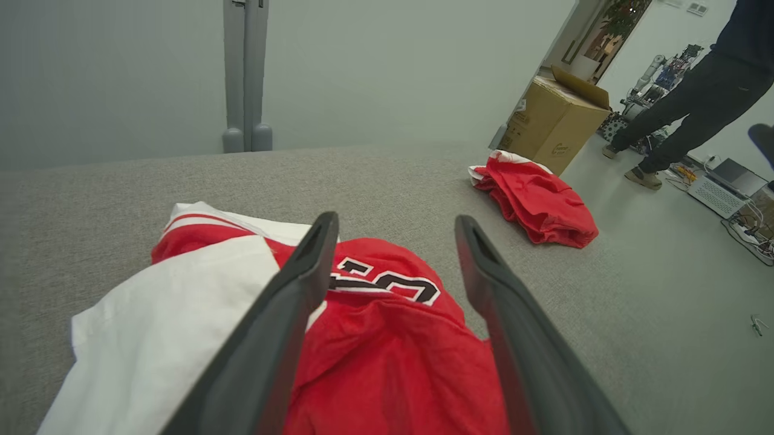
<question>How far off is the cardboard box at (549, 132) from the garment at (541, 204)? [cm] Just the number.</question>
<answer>80.2</answer>
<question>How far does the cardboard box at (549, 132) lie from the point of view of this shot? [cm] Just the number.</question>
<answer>99.9</answer>
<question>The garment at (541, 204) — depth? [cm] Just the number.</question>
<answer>33.9</answer>
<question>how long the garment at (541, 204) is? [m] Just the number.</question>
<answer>0.167</answer>
